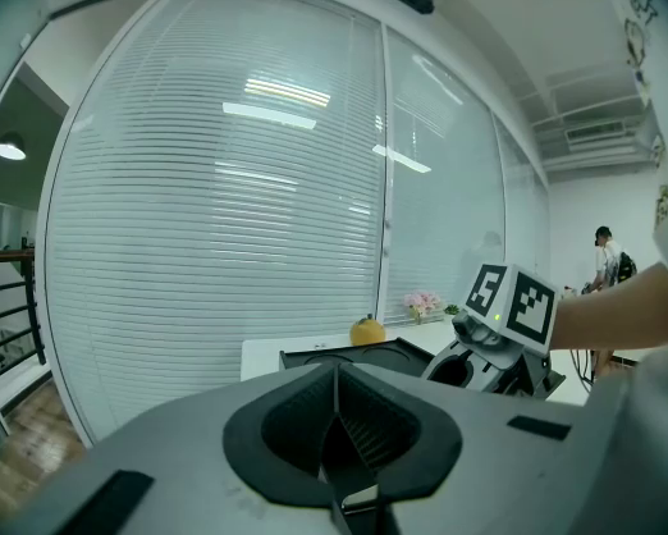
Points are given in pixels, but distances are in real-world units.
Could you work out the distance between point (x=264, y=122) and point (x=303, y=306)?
approx. 56.2 centimetres

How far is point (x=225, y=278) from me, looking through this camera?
approx. 46.1 centimetres

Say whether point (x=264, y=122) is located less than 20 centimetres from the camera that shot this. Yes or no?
no

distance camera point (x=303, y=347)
approx. 47.6 centimetres

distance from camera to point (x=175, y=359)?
approx. 40.5 centimetres

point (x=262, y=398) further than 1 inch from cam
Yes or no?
yes

